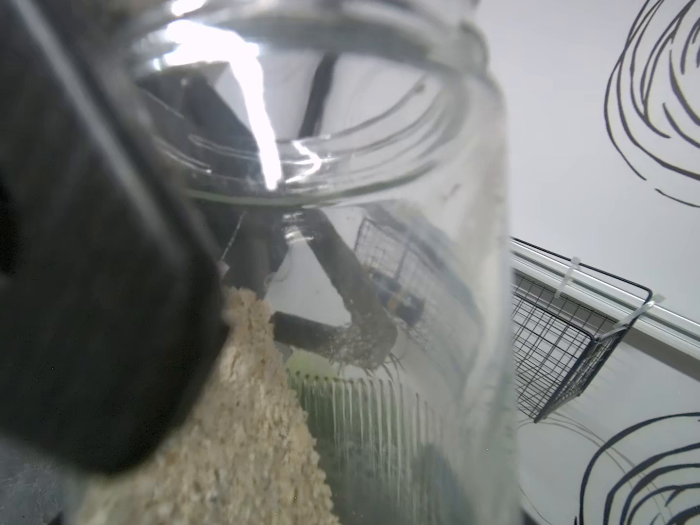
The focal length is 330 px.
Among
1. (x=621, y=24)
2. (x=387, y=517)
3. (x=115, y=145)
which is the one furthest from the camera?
(x=621, y=24)

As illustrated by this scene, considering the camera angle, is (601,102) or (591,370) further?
(601,102)

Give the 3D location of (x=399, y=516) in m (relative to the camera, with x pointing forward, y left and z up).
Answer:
(0.157, -0.022, -0.112)

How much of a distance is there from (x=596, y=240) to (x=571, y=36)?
0.832ft

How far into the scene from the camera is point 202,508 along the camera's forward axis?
0.062 m

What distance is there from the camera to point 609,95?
0.460 meters

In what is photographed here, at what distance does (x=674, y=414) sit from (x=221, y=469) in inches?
20.26

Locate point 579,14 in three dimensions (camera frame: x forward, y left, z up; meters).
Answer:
(0.487, -0.289, 0.298)

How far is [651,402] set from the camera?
423 mm

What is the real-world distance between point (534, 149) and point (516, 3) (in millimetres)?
214

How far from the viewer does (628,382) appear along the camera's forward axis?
1.428 feet

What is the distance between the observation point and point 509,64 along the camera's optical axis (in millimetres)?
542

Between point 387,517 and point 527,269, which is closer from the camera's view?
point 387,517

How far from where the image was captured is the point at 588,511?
447 mm

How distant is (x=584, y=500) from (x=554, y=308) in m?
0.224

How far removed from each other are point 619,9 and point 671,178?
0.204 metres

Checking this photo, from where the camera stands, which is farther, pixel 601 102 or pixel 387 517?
pixel 601 102

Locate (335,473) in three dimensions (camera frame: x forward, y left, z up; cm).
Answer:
(13.2, 0.6, -8.1)

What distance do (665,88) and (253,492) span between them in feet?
1.829

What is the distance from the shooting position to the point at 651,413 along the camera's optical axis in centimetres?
42.2

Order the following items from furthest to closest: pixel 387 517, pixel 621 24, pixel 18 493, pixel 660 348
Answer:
pixel 621 24 → pixel 660 348 → pixel 18 493 → pixel 387 517

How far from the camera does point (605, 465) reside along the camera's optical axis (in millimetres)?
442

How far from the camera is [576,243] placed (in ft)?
1.532
